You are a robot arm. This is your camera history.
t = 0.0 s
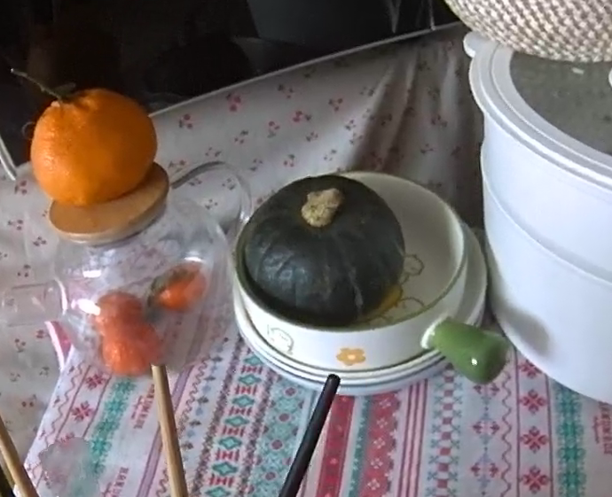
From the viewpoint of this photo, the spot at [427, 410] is forty-two centimetres away.
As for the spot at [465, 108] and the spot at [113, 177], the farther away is the spot at [465, 108].
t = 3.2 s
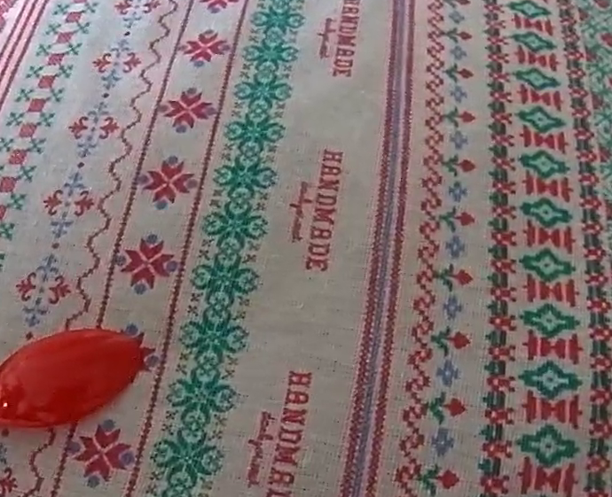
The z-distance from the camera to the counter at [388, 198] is twenty centimetres.
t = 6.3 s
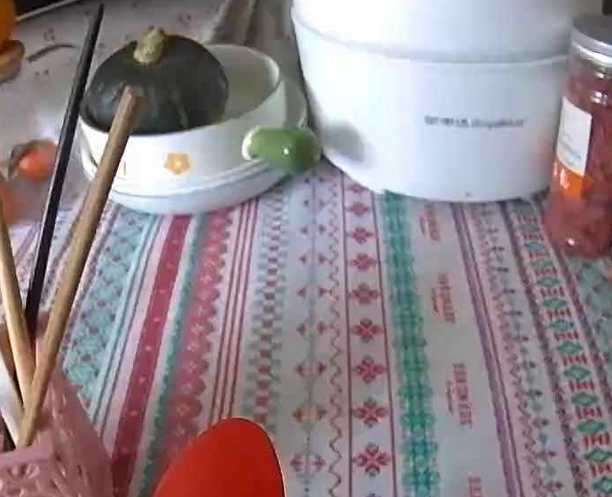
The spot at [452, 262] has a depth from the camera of forty-two centimetres.
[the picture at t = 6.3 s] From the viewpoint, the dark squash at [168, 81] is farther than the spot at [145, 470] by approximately thirteen centimetres.
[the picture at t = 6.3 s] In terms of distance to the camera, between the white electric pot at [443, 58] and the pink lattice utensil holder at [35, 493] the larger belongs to the white electric pot.
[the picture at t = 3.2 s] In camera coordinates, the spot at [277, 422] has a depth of seventeen centimetres.
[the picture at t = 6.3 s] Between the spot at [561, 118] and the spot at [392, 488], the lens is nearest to the spot at [392, 488].
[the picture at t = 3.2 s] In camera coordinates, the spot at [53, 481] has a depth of sixteen centimetres.
